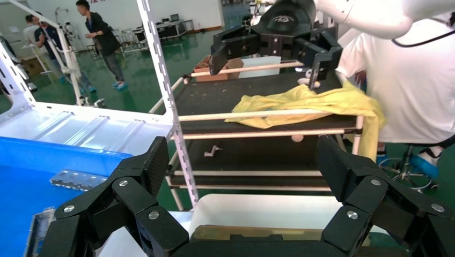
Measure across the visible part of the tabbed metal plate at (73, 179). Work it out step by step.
Actual size ≈ 3.6 cm
Edges: (76, 189), (79, 172)
Size in pixels = √((79 - 76)² + (189 - 172)²) = 17 px
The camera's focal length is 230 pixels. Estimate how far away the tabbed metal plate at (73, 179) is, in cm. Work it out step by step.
Distance from the camera = focal length × actual size / size in pixels = 230 × 3.6 / 17 = 48.7 cm
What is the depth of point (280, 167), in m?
1.405
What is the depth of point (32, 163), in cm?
49.4
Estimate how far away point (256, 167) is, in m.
1.435
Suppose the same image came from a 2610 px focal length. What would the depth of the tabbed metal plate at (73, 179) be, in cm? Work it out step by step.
Distance from the camera = focal length × actual size / size in pixels = 2610 × 3.6 / 17 = 552.7 cm
